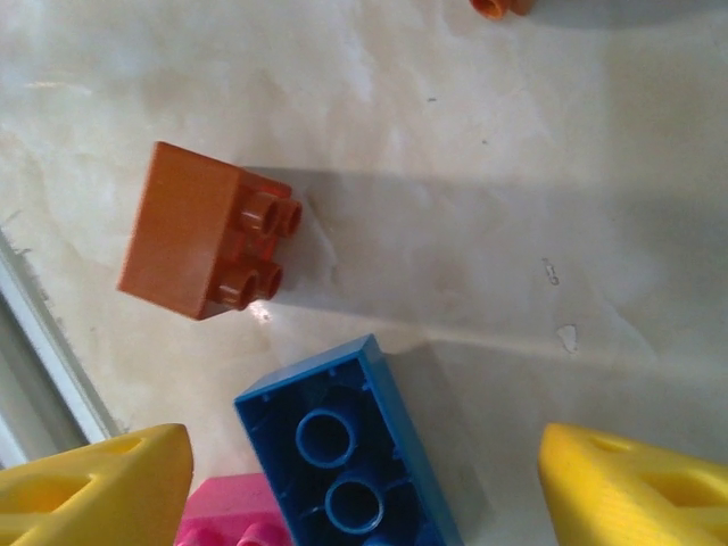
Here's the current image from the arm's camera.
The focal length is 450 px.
Which way is the pink brick from the fingertips, left or right, and how far in m? Round it.

Left by 0.03 m

Per the end effector's camera, does it need to go up or down to point at the pink brick?

Down

what depth is the pink brick at
(in m) Round it.

0.11 m

